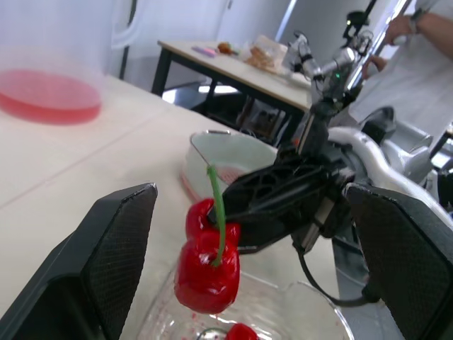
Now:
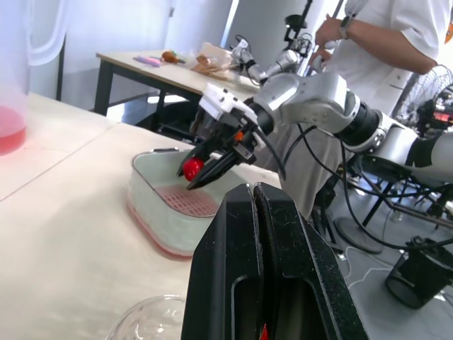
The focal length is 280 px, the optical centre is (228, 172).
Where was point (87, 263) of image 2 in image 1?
hidden
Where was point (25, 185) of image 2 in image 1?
[99, 151]
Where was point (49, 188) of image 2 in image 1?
[117, 155]
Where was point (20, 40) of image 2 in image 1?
[107, 27]
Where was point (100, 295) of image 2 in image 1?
[156, 245]
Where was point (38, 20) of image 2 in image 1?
[122, 10]
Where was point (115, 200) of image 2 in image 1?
[170, 172]
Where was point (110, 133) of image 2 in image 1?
[167, 114]
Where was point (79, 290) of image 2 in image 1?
hidden
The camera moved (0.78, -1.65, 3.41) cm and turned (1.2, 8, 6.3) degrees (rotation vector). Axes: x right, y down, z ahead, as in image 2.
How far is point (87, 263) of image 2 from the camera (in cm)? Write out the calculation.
In image 1: hidden, so can't triangulate
Estimated depth ~ 28.5 cm
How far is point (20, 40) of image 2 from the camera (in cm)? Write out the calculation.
In image 1: (107, 27)
Lens distortion: too large to triangulate
Estimated depth ~ 36.4 cm
